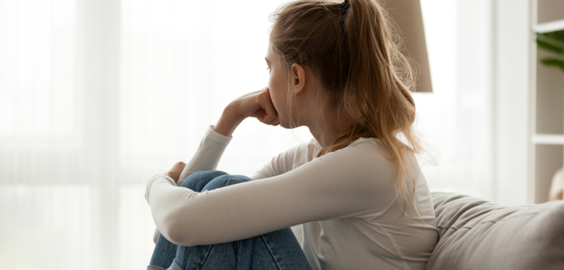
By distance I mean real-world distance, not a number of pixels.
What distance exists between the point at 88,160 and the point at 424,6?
2.17 metres

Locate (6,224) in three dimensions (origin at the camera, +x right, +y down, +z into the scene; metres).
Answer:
(-1.39, 0.45, 1.99)

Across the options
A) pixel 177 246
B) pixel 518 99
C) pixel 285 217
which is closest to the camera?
pixel 285 217

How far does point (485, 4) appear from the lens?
2561 millimetres

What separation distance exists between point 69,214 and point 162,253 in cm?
145

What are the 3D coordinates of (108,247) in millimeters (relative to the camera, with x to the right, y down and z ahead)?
(-929, 604, 2111)

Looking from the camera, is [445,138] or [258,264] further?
[445,138]

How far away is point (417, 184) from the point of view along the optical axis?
2.83 ft

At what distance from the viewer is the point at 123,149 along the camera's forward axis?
2098 millimetres

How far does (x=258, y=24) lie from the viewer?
88.1 inches

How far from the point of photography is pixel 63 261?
2.06 metres

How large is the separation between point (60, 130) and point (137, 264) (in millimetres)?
815

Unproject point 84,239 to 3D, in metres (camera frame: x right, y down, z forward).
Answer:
(-1.04, 0.55, 2.08)

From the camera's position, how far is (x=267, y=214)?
72 centimetres

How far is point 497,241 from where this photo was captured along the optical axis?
64cm

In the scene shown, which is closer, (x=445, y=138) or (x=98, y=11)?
(x=98, y=11)

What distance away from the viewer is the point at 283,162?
1238 millimetres

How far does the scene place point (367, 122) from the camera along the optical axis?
0.85 metres

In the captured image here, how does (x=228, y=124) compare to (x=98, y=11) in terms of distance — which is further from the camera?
(x=98, y=11)

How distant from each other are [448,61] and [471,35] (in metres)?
0.23

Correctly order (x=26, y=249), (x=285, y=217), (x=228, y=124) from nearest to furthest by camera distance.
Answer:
(x=285, y=217) < (x=228, y=124) < (x=26, y=249)

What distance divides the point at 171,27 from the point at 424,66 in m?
1.44

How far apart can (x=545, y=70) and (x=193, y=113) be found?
2048mm
